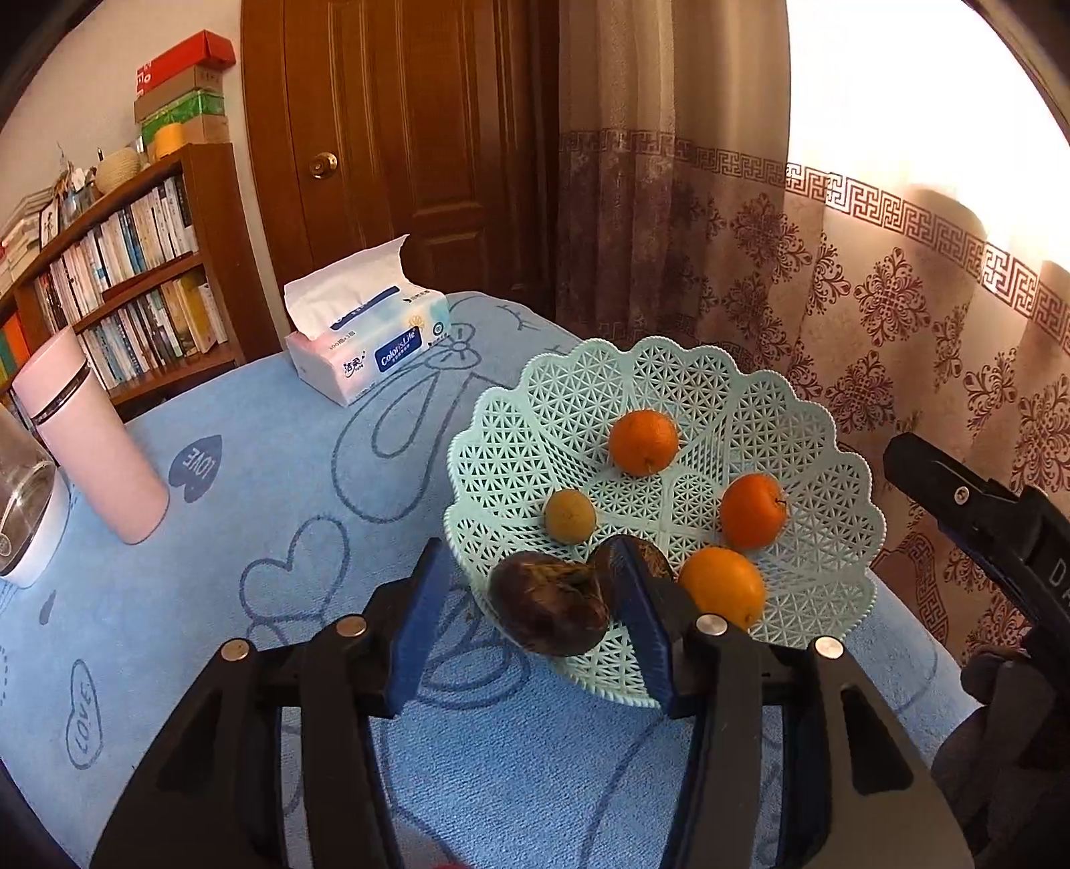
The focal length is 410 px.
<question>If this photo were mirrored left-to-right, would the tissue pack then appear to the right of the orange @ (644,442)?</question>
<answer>yes</answer>
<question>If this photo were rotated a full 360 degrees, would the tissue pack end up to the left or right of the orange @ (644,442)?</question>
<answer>left</answer>
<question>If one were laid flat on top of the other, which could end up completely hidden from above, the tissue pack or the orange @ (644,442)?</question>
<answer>the orange</answer>
